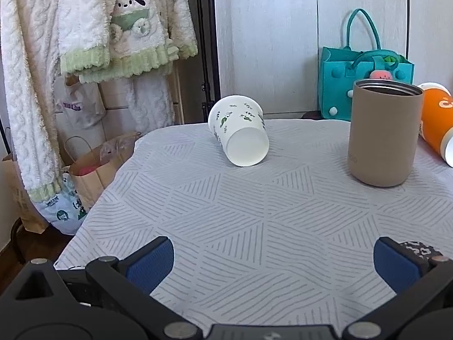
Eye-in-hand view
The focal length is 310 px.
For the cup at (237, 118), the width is 2.5 inches.
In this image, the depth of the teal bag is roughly 34.0 inches.
